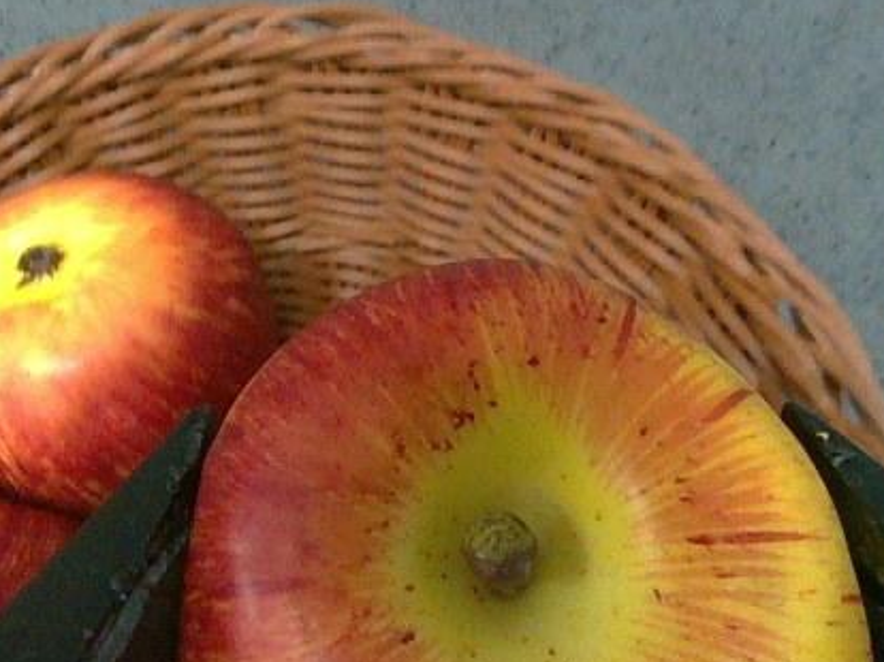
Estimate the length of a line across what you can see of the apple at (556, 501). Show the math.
Physical span ≈ 5.7 cm
Edges: (197, 501), (829, 501)
Apparent span = 829 - 197 = 632 px
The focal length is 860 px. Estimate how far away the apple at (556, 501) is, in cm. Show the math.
Depth = focal length × physical span / apparent span = 860 × 5.7 / 632 = 7.8 cm
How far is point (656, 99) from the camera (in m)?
0.282
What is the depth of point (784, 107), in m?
0.284
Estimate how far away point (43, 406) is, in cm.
14.3
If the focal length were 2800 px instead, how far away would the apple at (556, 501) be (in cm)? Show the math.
Depth = focal length × physical span / apparent span = 2800 × 5.7 / 632 = 25.3 cm
